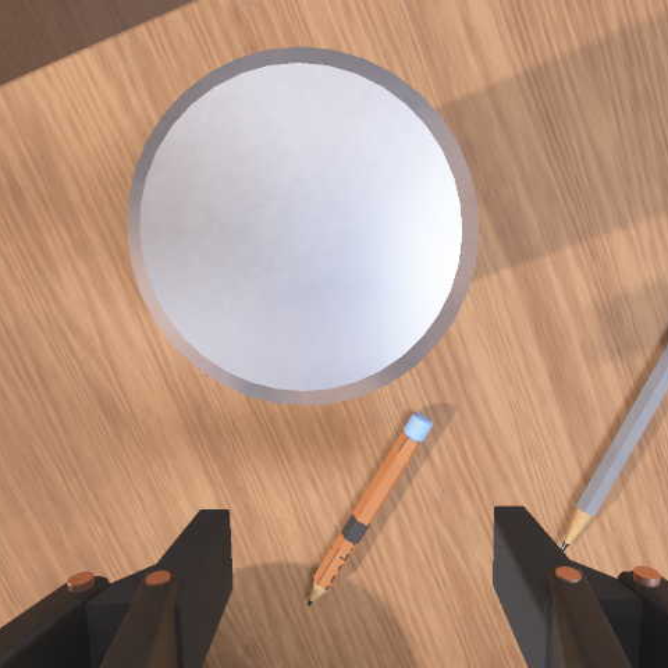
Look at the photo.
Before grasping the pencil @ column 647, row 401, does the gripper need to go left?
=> Nope.
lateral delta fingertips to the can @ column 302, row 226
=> It comes to 1.1 cm left.
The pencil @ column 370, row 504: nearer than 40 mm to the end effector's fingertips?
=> Nope.
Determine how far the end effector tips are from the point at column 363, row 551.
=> Close to 10.5 cm.
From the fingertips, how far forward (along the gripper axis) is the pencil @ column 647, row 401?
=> Close to 8.0 cm.
